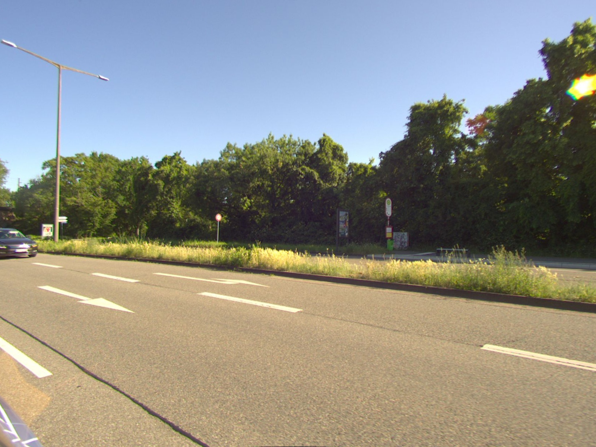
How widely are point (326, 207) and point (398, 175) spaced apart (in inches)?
371

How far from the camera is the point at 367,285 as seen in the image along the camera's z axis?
32.3 ft

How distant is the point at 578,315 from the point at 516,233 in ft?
65.3

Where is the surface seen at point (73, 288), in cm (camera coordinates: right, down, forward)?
(-683, 193, 1128)

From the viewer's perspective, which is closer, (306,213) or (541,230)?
(541,230)

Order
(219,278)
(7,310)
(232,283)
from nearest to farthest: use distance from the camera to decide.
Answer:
(7,310), (232,283), (219,278)

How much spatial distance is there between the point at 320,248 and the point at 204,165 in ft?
61.3

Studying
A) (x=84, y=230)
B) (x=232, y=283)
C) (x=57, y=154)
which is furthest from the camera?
(x=84, y=230)

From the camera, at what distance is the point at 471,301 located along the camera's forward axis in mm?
8046

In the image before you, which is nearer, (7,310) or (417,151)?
(7,310)

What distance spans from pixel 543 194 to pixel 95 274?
24.7 m

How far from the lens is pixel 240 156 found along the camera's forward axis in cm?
4346

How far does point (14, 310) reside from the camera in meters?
7.96

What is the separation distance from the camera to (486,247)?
25329mm

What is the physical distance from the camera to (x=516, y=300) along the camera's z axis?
25.0 feet

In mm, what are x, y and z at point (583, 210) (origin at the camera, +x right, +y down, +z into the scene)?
(16720, -756, 21912)

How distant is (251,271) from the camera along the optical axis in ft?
41.4

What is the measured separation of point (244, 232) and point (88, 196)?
41.8m

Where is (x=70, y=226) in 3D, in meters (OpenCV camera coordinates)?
(-40.83, 0.56, 66.41)

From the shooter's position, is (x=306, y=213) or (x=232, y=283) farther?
(x=306, y=213)

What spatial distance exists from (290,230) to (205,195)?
9894 mm

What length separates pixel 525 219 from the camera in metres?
23.5

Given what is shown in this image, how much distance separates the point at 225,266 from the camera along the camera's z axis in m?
13.7
